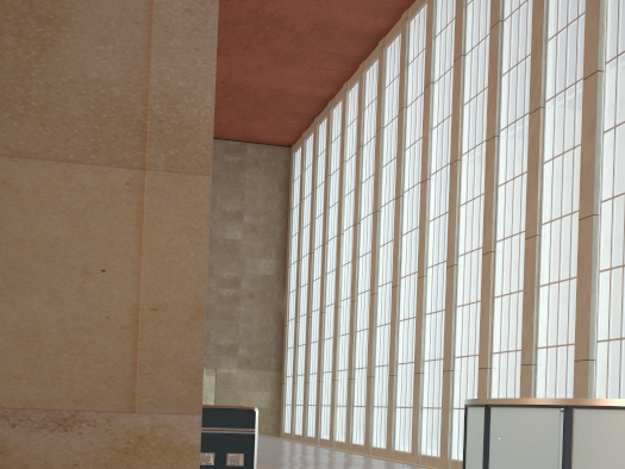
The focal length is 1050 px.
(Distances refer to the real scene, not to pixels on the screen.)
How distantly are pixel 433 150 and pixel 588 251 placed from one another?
1381 centimetres

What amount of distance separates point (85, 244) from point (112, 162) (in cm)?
74

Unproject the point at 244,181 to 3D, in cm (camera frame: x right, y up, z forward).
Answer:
(-399, 308, 6499)

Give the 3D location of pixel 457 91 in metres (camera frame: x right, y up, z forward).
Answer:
(4.88, 4.76, 35.92)

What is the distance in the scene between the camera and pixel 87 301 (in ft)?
29.7

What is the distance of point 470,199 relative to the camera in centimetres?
3413

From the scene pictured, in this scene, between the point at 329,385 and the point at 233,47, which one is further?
the point at 329,385

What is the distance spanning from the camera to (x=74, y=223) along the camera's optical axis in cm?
913

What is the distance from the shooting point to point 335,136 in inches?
2148

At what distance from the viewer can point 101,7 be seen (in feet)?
31.0

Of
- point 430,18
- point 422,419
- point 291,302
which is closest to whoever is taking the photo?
point 422,419

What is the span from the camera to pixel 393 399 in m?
40.3

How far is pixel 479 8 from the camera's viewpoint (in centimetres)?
3498

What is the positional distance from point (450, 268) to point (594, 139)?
1036cm

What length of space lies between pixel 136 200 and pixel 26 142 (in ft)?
3.20

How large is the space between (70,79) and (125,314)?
2010 mm

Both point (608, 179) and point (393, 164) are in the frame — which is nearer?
point (608, 179)

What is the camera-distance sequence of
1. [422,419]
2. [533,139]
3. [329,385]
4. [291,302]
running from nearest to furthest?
[533,139] < [422,419] < [329,385] < [291,302]

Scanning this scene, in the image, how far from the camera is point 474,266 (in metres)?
33.3

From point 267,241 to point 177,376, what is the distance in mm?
55638

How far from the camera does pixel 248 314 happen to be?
2510 inches

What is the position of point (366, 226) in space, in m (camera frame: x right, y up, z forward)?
(2.38, 0.33, 47.09)

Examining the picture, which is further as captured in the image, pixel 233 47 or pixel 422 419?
pixel 233 47
